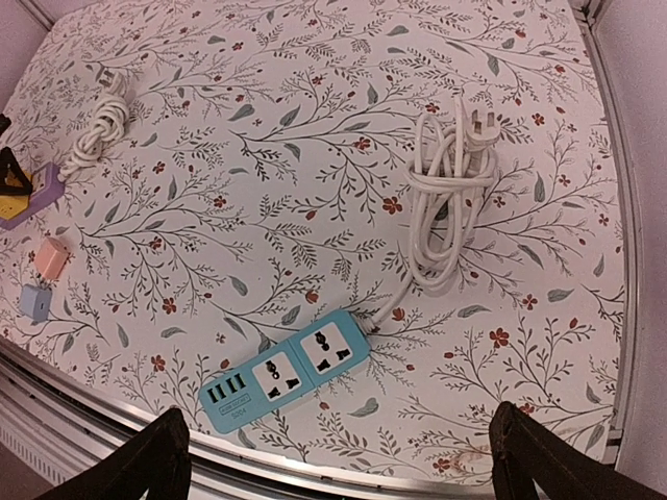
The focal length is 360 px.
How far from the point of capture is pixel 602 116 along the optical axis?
13.22 inches

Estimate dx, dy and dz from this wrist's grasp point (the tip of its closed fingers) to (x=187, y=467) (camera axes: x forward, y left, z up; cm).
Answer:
(-0.4, 4.7, -1.5)

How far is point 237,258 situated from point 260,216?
49mm

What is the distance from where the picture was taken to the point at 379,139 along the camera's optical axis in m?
0.36

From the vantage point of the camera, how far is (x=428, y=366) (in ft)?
0.98

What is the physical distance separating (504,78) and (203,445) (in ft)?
1.74

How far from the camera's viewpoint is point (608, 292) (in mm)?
289

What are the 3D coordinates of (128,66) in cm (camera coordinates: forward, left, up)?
(45.2, 33.0, 29.2)

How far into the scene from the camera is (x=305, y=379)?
0.28 m

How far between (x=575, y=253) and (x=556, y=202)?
0.06m

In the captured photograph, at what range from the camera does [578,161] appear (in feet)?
1.07

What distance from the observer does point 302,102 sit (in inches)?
15.11

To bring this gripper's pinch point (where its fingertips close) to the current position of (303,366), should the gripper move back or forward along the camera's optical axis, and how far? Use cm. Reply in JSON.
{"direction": "forward", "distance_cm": 19.1}

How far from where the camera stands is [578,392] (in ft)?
0.89

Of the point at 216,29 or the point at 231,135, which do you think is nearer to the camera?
the point at 231,135

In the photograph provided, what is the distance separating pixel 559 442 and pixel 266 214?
1.065ft

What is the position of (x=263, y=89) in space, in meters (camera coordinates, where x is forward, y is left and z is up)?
(0.397, 0.087, 0.193)

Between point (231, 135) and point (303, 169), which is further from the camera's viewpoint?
point (231, 135)

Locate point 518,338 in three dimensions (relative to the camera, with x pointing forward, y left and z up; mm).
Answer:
(294, -171, -83)

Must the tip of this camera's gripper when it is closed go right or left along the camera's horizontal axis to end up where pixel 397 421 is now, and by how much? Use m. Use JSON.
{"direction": "right", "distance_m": 0.055}

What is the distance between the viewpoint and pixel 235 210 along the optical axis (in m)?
0.36

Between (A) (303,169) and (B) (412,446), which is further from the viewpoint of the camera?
(A) (303,169)

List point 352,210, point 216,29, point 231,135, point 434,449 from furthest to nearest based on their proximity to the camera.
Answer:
point 216,29 → point 231,135 → point 352,210 → point 434,449

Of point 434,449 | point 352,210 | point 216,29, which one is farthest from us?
point 216,29

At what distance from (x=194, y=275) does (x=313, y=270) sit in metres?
0.13

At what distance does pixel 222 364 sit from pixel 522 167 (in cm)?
36.6

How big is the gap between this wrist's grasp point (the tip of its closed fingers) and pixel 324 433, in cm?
23.3
